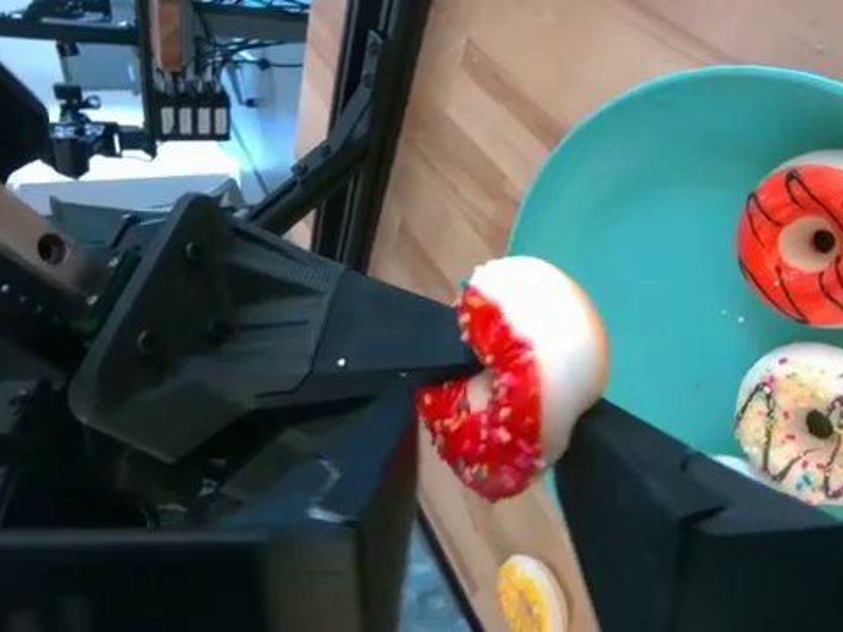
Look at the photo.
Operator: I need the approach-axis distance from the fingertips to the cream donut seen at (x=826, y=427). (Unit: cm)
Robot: Roughly 4.2 centimeters.
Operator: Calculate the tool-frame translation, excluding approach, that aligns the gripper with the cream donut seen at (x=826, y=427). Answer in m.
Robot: Shift 0.097 meters to the right and 0.029 meters down.
